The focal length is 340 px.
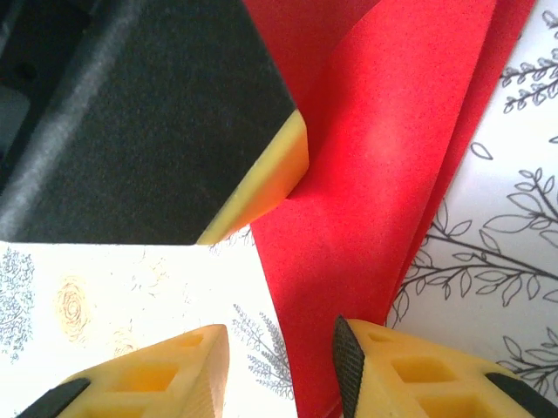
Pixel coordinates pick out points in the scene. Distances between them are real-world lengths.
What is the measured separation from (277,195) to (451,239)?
0.045m

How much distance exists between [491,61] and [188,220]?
3.09 inches

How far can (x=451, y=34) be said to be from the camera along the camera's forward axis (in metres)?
0.083

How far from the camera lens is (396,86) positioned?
89mm

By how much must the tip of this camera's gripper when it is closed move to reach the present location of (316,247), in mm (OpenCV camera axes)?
(9, -24, 6)

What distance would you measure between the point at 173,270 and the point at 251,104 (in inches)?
3.39

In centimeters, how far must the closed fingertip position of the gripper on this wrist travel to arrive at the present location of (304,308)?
1.1

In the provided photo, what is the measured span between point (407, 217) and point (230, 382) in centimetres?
7.9

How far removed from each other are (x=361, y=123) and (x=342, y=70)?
0.054 ft

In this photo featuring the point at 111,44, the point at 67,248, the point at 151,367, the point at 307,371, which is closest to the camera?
the point at 111,44

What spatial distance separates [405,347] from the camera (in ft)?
0.240

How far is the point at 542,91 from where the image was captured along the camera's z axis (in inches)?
2.96

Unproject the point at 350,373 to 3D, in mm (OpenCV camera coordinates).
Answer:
(17, 40, 82)

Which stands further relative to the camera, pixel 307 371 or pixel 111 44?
pixel 307 371

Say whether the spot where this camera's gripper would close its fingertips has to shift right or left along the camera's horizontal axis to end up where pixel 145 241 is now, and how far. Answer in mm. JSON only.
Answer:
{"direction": "left", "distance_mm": 29}

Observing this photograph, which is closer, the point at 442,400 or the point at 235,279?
the point at 442,400

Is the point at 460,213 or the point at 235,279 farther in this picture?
the point at 235,279

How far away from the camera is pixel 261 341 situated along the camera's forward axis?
108 mm

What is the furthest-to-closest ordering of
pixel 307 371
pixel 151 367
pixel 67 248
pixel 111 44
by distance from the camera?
pixel 67 248 > pixel 307 371 > pixel 151 367 > pixel 111 44

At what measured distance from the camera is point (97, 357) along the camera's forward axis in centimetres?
14.8

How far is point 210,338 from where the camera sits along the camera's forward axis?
0.079 metres

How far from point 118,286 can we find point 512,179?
0.144m

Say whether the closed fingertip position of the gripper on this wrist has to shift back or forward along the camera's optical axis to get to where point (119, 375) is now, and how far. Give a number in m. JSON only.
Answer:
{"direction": "back", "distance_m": 0.029}

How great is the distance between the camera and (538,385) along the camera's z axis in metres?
0.073

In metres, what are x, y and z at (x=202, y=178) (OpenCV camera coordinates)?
(-0.015, -0.006, 0.065)

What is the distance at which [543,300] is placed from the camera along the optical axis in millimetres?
74

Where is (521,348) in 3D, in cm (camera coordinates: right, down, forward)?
(5.3, 3.1, 7.5)
